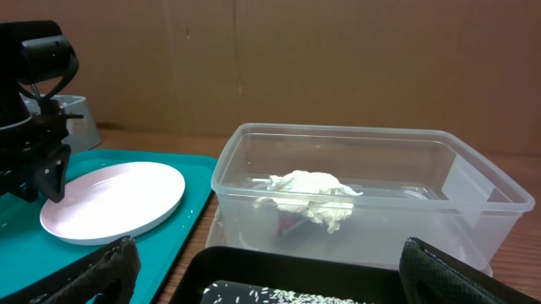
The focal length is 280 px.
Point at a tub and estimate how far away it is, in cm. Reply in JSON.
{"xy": [245, 169], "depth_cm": 43.0}
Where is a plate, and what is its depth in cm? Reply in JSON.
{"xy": [118, 198], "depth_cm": 41.0}
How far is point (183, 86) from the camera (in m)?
0.612
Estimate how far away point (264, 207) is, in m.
0.274
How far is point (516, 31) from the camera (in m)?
0.474
